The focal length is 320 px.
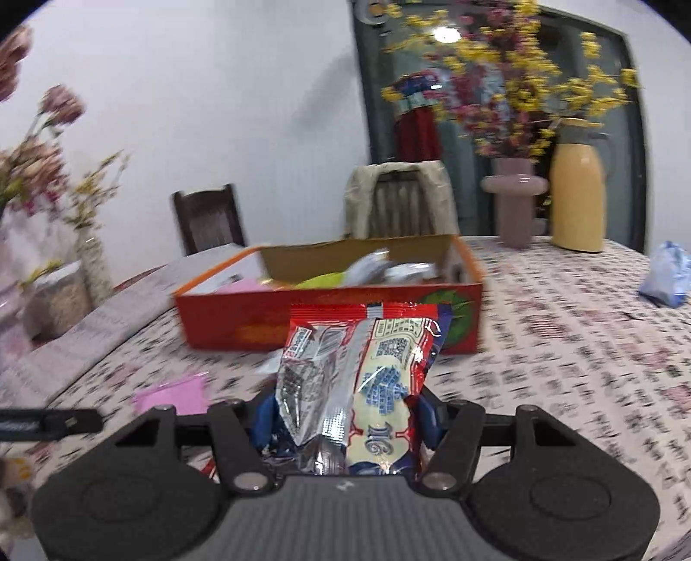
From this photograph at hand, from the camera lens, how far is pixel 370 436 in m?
0.107

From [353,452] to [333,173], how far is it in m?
2.044

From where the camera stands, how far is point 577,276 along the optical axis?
0.436 m

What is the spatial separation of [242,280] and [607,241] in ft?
2.935

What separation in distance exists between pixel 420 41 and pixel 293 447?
0.819 m

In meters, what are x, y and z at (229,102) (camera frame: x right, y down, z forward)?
(-0.573, -1.018, 1.249)

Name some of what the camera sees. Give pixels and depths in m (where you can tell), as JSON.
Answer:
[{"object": "yellow thermos", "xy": [579, 194], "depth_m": 0.531}, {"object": "pink vase", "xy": [513, 202], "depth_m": 0.596}, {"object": "blue bag", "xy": [665, 276]}]

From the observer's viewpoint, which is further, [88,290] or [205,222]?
[205,222]

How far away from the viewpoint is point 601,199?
518 mm

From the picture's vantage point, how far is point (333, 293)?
0.278 meters

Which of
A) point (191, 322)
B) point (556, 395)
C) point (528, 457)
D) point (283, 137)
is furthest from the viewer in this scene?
point (283, 137)

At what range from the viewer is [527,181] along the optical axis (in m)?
0.558

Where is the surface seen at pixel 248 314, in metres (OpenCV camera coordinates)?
(-0.097, 0.003, 0.306)

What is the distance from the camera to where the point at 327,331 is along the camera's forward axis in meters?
0.152

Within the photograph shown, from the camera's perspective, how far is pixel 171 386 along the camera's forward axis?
0.240 metres

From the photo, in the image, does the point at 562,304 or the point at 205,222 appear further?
the point at 205,222

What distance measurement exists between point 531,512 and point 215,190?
140.2 cm

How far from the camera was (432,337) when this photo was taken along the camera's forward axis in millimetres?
141
